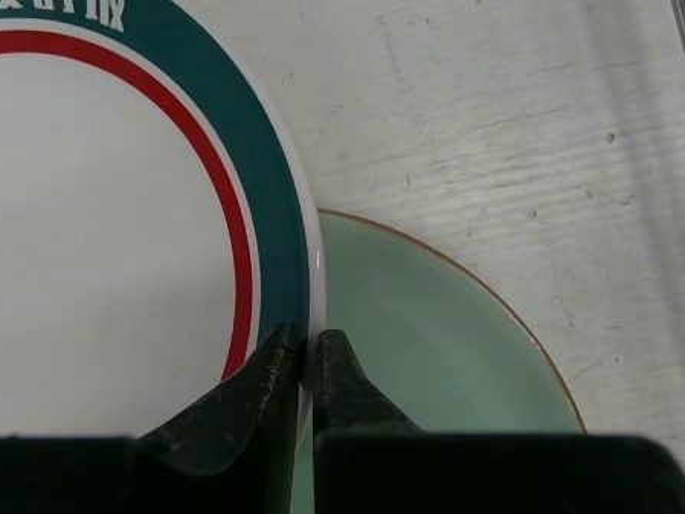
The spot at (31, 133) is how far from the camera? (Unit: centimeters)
about 17.4 cm
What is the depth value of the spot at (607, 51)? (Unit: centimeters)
about 19.5 cm
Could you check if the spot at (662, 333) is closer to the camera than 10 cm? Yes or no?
no
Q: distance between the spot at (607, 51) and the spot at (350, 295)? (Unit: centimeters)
about 11.4 cm
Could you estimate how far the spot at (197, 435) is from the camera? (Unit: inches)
about 3.1 in
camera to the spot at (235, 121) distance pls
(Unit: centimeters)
about 16.2 cm
